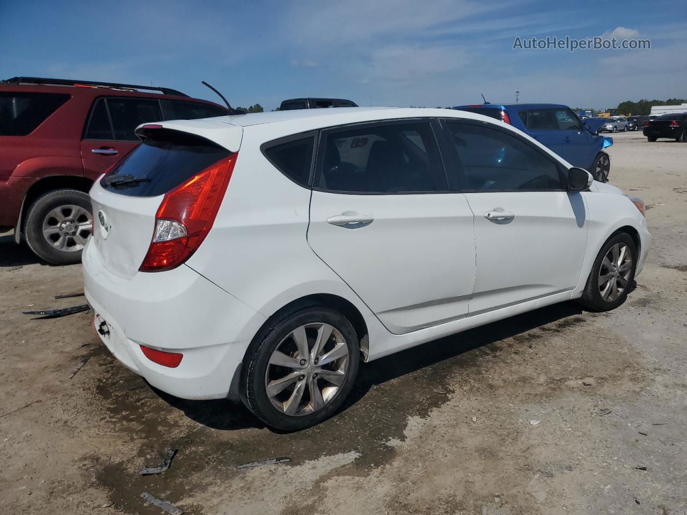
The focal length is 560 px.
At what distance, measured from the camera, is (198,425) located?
10.3ft

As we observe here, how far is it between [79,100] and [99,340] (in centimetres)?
332

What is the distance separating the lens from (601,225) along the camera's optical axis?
4422 millimetres

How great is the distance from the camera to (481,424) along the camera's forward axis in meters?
3.12

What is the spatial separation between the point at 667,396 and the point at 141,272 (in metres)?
3.12

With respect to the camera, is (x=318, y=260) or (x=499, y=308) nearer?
(x=318, y=260)

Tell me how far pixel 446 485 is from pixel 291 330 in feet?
3.45

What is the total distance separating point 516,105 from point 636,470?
945 cm

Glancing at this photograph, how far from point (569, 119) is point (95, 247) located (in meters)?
11.2

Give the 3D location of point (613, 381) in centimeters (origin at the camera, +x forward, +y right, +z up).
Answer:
(359, 174, -80)

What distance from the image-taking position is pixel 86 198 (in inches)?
247

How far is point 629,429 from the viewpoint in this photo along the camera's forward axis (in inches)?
120

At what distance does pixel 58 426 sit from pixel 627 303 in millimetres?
4625

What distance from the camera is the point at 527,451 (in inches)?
112

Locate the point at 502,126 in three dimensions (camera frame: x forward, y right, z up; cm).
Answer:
(393, 112, 92)

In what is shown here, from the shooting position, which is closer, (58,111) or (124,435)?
(124,435)

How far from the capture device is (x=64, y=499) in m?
2.53

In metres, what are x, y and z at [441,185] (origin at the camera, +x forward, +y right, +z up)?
(3.48, 0.61, 0.45)

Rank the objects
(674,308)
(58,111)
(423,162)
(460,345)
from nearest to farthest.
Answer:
(423,162) → (460,345) → (674,308) → (58,111)

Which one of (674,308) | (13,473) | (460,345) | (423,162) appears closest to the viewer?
(13,473)

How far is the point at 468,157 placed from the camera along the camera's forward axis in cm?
366

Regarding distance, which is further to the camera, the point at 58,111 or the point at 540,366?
the point at 58,111

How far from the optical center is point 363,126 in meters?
3.28
